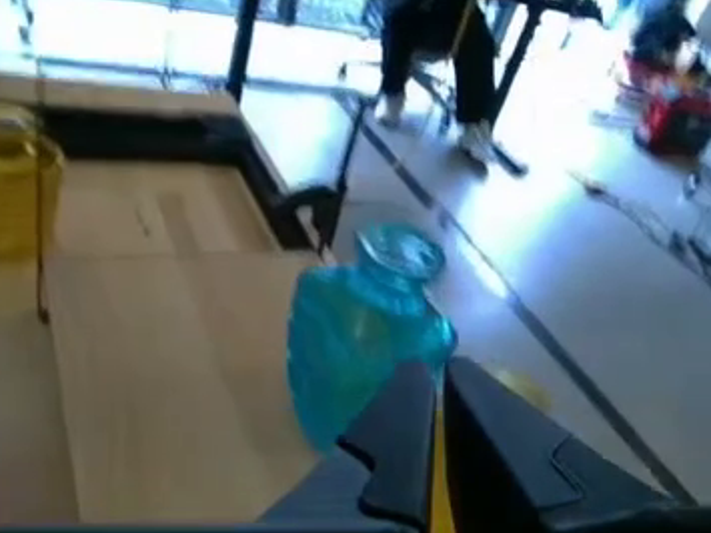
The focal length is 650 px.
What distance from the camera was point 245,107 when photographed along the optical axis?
301.7 centimetres

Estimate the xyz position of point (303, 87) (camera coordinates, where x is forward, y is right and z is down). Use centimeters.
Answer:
(337.0, -26.5, -92.2)

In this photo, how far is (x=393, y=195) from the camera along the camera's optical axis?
2.68 m

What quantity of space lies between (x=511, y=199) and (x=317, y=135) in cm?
92.7

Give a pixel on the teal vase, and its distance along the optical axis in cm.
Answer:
[367,347], 31.8 cm

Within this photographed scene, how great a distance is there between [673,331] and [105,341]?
2395mm

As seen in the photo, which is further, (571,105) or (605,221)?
(571,105)

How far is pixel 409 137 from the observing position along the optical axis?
322.3cm

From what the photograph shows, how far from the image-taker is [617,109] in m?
4.43

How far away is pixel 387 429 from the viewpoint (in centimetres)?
7.6

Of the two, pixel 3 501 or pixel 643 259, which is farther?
pixel 643 259

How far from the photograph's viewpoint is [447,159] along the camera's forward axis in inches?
123.71

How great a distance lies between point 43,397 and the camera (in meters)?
0.40

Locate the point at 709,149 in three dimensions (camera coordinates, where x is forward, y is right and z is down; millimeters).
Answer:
(4205, 2343, -773)

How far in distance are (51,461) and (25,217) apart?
19.1cm

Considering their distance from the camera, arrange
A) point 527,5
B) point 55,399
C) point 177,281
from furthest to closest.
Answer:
point 527,5, point 177,281, point 55,399

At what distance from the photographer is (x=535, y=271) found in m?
2.47

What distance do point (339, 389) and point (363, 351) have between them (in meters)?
0.03
